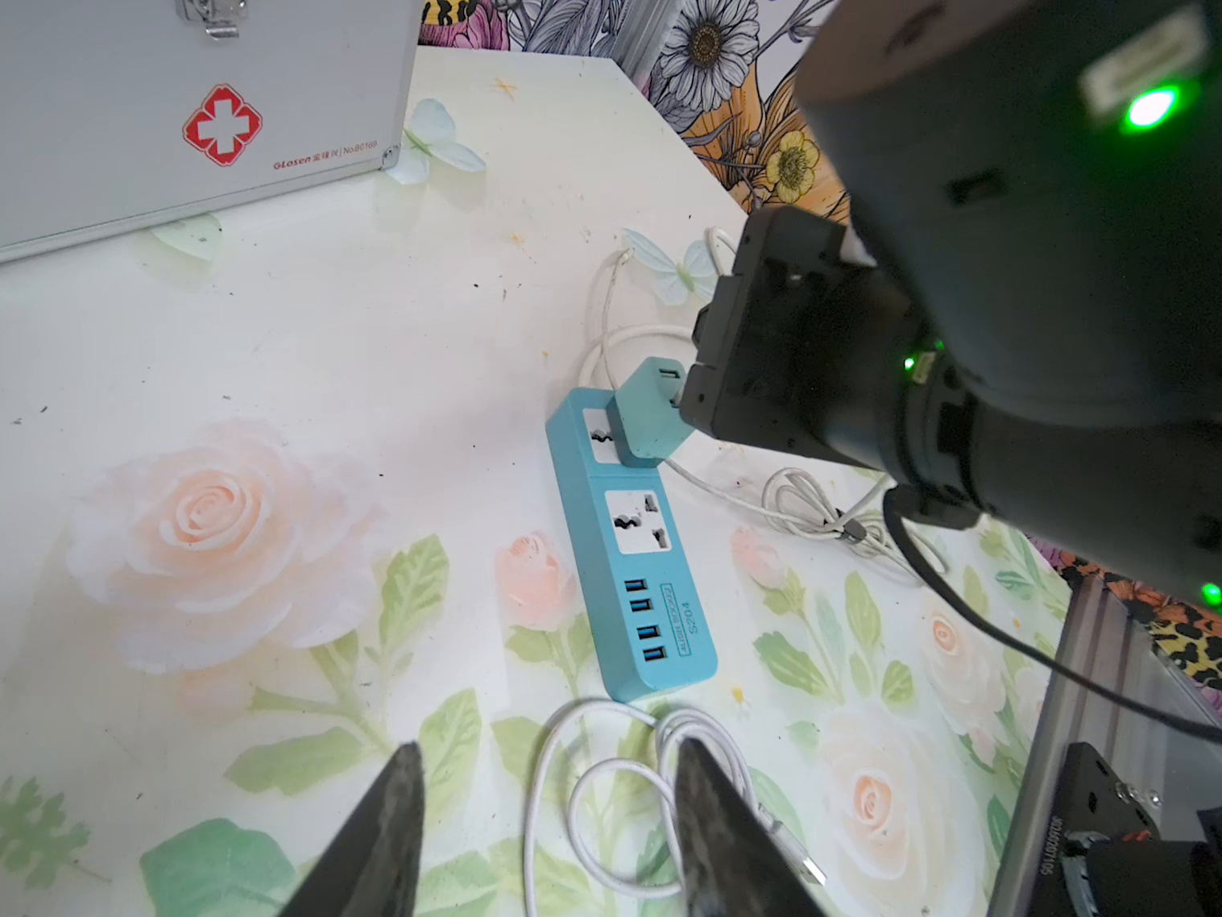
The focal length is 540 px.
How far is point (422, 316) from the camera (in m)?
0.341
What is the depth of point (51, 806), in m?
0.179
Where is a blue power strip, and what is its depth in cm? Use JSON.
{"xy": [595, 537], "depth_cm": 28.7}
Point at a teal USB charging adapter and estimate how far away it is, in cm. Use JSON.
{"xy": [644, 409], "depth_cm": 28.8}
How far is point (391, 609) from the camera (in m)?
0.251
